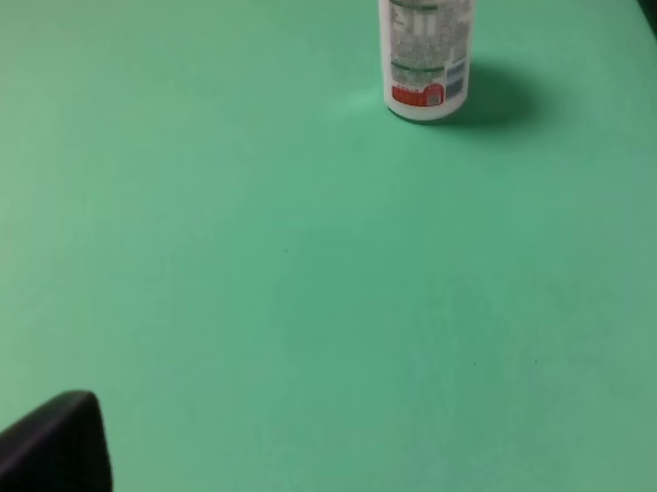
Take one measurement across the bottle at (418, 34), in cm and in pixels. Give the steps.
Real size ≈ 4.8 cm
Edge pixels: (380, 34), (471, 34)
Size in the image = 471 - 380 = 91 px
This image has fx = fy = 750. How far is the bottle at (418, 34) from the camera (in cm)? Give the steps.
Distance = focal length · real size / size in the image = 750 · 4.8 / 91 = 39.6 cm
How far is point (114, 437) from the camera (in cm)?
35.7
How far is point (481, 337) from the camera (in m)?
0.378
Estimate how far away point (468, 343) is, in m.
0.377
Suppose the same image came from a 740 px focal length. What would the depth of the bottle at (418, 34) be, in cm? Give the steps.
Distance = focal length · real size / size in the image = 740 · 4.8 / 91 = 39.0 cm
